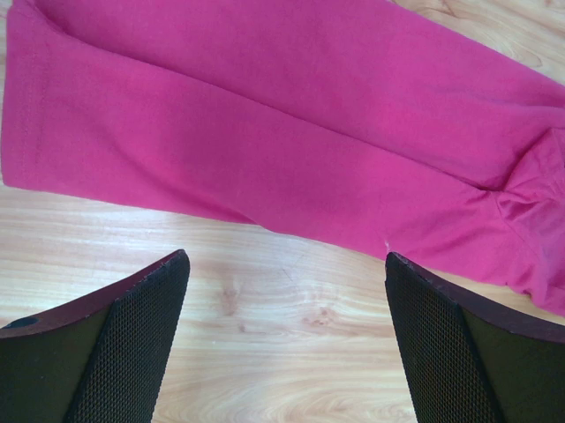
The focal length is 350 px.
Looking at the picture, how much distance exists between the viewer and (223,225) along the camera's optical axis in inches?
11.15

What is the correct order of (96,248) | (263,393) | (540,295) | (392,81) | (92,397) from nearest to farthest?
1. (92,397)
2. (96,248)
3. (392,81)
4. (263,393)
5. (540,295)

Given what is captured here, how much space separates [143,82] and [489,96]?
11.64 inches

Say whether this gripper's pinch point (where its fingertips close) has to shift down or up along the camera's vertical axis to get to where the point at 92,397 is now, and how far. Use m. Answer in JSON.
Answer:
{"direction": "down", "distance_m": 0.021}

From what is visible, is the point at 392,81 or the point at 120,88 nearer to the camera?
the point at 120,88

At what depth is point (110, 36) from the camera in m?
0.23

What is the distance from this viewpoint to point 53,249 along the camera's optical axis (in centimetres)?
25.3

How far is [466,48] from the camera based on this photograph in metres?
0.30

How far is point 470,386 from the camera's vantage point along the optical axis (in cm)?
7.8

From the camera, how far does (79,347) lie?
7.1cm

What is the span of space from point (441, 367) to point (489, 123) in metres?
0.29

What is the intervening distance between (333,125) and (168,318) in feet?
0.69

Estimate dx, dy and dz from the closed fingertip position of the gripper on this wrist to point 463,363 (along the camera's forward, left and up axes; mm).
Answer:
(-67, -43, -15)

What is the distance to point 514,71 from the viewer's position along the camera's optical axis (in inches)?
12.38

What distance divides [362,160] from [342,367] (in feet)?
0.68

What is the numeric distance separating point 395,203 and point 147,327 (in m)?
0.25

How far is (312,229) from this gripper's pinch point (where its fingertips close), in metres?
0.15

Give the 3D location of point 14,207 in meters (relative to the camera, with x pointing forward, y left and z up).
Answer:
(0.241, 0.194, 0.005)

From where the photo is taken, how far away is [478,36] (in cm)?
30.3

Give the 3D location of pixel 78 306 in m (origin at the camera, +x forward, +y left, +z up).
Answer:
(0.086, 0.053, -0.023)

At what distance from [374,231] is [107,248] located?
220mm

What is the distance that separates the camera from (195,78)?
243mm

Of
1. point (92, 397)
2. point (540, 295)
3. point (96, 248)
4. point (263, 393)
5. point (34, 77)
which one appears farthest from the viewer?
point (540, 295)

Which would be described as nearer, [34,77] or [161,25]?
[34,77]

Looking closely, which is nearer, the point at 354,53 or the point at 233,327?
the point at 354,53

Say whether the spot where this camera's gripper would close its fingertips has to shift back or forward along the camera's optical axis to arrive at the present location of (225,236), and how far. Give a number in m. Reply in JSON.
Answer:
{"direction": "forward", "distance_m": 0.136}

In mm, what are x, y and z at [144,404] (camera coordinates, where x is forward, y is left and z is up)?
(103, 43, -58)
